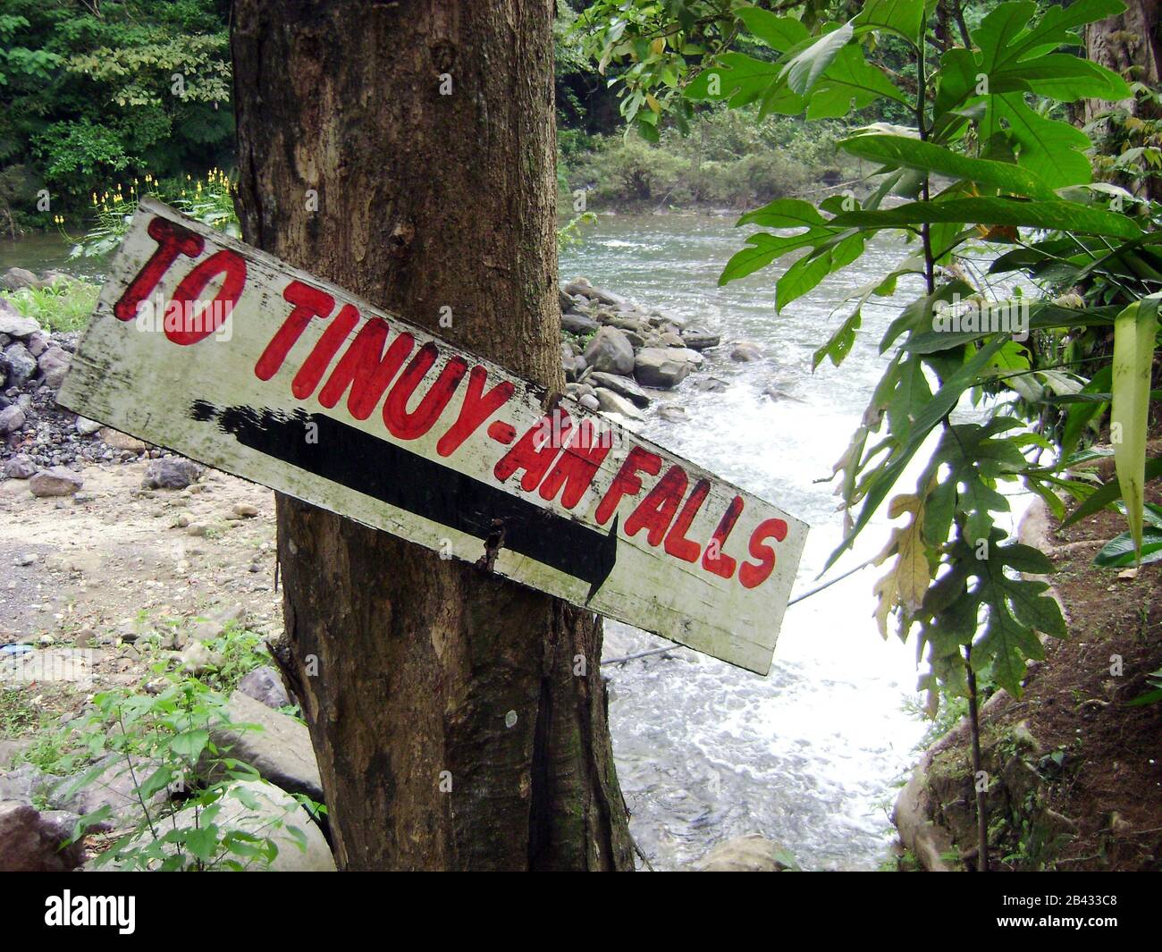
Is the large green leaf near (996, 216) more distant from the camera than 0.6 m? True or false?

True

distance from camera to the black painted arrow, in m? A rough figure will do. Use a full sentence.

The camera is separated from the black painted arrow by 1.4 m.

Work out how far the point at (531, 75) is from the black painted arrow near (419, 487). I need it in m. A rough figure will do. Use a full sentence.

The direct distance between the point at (531, 75) and the black painted arrow near (419, 487) works out to 0.5 m.

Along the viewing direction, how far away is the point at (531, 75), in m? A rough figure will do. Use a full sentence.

Measured from the camera, the point at (531, 75) is 1.5 m away.

